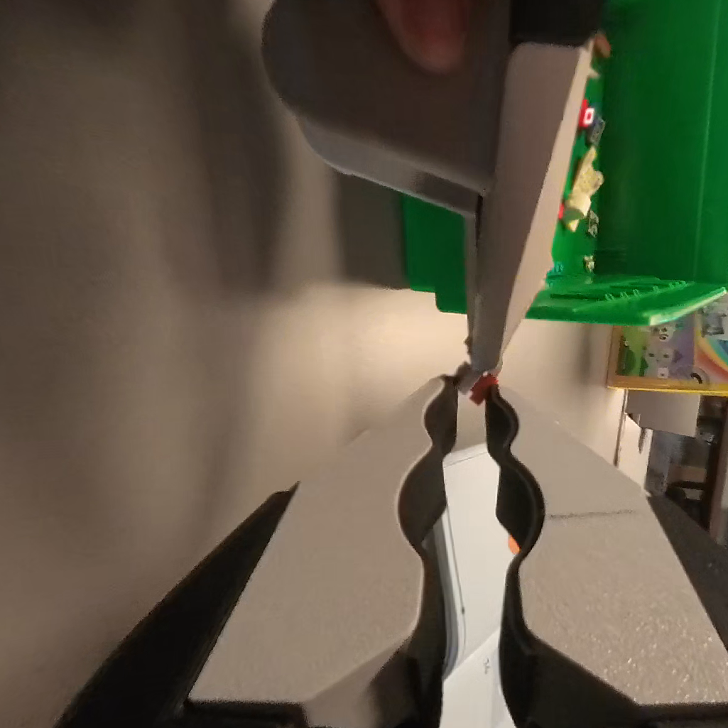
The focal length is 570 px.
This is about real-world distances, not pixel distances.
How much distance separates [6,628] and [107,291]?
0.080 metres

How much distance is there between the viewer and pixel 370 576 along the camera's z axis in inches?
3.09

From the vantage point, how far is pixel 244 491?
18.9cm

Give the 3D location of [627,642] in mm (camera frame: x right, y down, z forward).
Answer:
(33, 34, 62)

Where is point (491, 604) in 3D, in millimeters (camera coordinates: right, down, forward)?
(72, 133, 293)

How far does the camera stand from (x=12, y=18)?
0.468ft

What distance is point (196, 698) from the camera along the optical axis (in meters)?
0.066

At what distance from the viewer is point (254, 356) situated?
0.626 ft

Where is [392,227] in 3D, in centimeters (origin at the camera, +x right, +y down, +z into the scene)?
(1.6, -5.4, 24.3)

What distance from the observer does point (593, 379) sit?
0.468m

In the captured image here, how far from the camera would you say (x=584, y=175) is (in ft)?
1.285

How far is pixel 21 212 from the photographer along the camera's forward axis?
143 mm

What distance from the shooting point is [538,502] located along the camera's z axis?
0.088m
